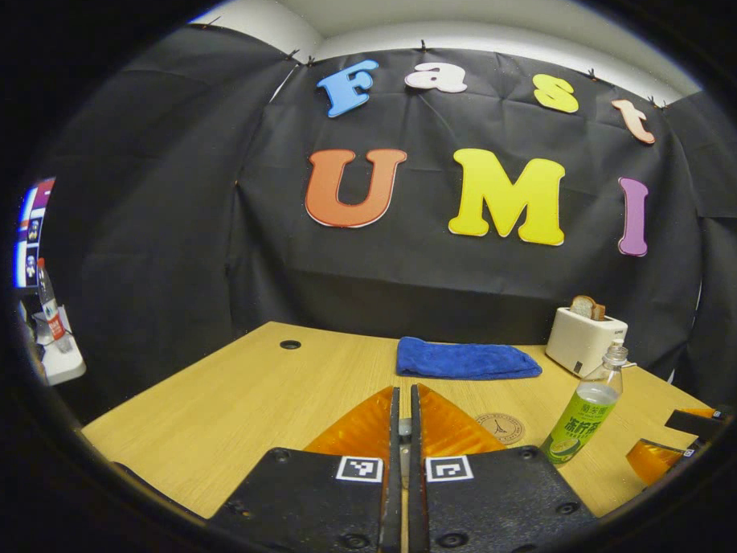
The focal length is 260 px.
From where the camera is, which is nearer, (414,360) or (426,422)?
(426,422)

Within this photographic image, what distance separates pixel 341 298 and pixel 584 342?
2.125ft

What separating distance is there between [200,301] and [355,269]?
52.1 cm

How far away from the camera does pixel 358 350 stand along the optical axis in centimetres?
61.1

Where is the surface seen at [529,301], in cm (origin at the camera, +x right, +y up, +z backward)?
(43.0, -7.4, -59.1)

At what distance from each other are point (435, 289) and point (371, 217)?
0.947 feet

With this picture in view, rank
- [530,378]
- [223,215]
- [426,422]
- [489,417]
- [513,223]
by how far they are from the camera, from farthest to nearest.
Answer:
1. [223,215]
2. [513,223]
3. [530,378]
4. [489,417]
5. [426,422]

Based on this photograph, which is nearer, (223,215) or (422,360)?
(422,360)

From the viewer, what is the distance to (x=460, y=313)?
0.647 metres

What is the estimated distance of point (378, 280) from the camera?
2.276 feet

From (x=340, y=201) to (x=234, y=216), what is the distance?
38.4 centimetres

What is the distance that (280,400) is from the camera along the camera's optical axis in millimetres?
361

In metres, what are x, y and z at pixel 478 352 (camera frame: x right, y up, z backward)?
(0.255, -0.204, -0.540)

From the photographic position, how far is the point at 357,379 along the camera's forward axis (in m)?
0.462

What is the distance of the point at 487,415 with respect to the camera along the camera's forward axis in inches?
12.91

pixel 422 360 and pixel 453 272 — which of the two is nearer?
pixel 422 360

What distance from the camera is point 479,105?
615mm

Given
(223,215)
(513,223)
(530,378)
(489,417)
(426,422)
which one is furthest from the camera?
(223,215)

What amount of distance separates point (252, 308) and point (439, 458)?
857 mm

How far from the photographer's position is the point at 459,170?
64.5 centimetres

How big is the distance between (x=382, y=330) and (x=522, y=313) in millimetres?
398

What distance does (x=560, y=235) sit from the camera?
0.559m

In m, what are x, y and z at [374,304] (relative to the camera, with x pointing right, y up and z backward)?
(0.017, -0.087, -0.704)
